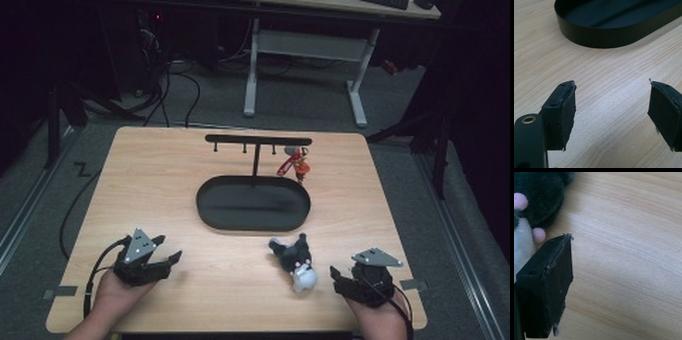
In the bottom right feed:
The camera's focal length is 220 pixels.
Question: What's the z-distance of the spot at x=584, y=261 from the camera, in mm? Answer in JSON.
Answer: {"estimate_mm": 161}

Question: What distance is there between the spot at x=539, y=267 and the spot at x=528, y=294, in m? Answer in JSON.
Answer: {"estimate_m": 0.009}

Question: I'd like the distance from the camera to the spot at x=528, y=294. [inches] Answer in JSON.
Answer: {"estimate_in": 2.8}

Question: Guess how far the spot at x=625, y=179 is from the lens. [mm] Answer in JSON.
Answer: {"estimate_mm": 190}

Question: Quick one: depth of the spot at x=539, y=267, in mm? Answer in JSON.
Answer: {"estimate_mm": 75}

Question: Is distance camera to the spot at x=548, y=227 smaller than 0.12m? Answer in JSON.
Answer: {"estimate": false}

